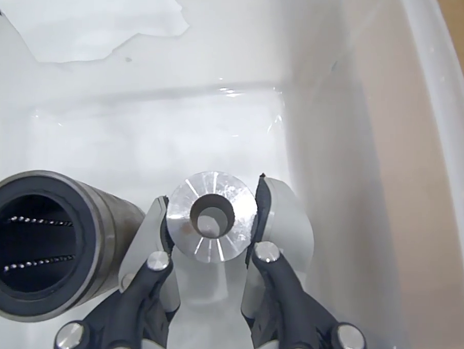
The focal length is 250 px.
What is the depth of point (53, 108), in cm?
16.2
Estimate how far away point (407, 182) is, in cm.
7.1
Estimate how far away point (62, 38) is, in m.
0.11
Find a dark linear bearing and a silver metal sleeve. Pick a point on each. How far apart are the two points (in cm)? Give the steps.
Dark linear bearing: pixel (35, 250), depth ≈ 10.2 cm
Silver metal sleeve: pixel (232, 193), depth ≈ 10.4 cm
Offset across the image ≈ 8.5 cm
Depth offset = 10.4 - 10.2 = 0.2 cm
Total distance = √(offset across the image² + depth offset²) = √(8.5² + 0.2²) = 8.5 cm
